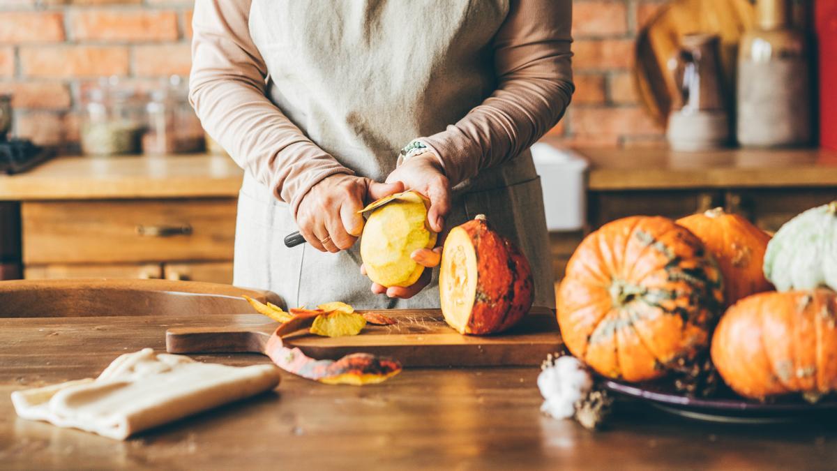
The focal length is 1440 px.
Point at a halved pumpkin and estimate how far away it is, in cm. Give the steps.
Pixel: (483, 280)
Opposite edges: (470, 220), (494, 333)
Size in the image = √((494 - 470)² + (333 - 220)²) = 116 px
Physical size ≈ 12.9 cm
Depth = focal length · physical size / size in the image = 1440 · 12.9 / 116 = 160.1 cm
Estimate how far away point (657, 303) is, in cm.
142.3
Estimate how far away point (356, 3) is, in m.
2.05
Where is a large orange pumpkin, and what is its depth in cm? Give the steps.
Pixel: (639, 298)
Opposite edges: (579, 359), (698, 240)
Size in the image = √((698 - 579)² + (359 - 240)²) = 168 px
Physical size ≈ 16.8 cm
Depth = focal length · physical size / size in the image = 1440 · 16.8 / 168 = 144.0 cm
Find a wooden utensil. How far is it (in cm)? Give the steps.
Pixel: (390, 341)
Opposite edges: (166, 341), (561, 341)
Size in the image = 561 - 166 = 395 px
Physical size ≈ 44.7 cm
Depth = focal length · physical size / size in the image = 1440 · 44.7 / 395 = 163.0 cm
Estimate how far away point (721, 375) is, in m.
1.42
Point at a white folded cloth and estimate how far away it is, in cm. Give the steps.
Pixel: (142, 394)
Opposite edges: (17, 412), (277, 374)
Size in the image = √((277 - 17)² + (412 - 374)²) = 263 px
Physical size ≈ 26.5 cm
Depth = focal length · physical size / size in the image = 1440 · 26.5 / 263 = 145.1 cm
